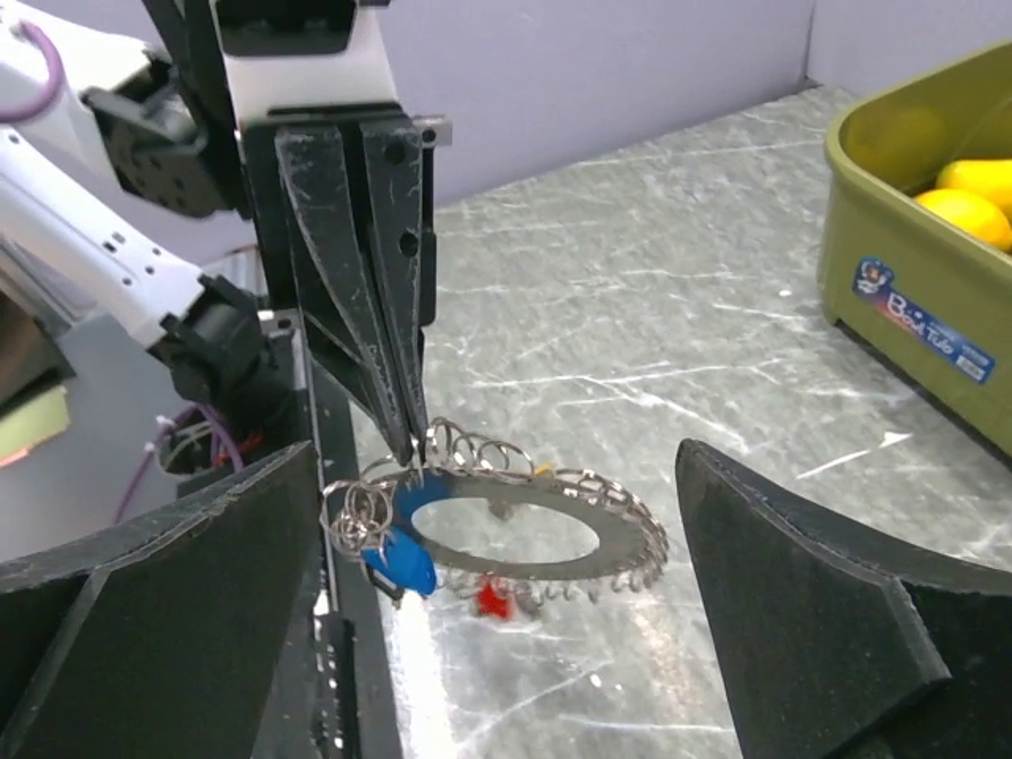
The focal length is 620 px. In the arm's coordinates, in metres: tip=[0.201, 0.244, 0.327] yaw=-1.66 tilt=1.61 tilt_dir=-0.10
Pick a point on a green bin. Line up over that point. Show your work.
Green bin: pixel (884, 255)
Spot straight below the gripper: (595, 745)
Gap right in the image ~ 0.242 m
Gap up in the image ~ 0.282 m
Image right, in the arm's axes = (cos(yaw), sin(yaw)) = (cos(-1.66), sin(-1.66)) = (-0.089, -0.996)
Image up, in the arm's axes = (-sin(yaw), cos(yaw)) = (0.996, -0.089)
Move = gap right * image right + gap up * image up = 0.242 * (-0.089, -0.996) + 0.282 * (0.996, -0.089) = (0.259, -0.266) m
Goal = tip + move = (0.201, 0.244) + (0.259, -0.266) = (0.460, -0.022) m
Distance to move = sqrt(0.259**2 + (-0.266)**2) = 0.371 m
Already lined up (within 0.02 m)? 0.371 >= 0.02, so no
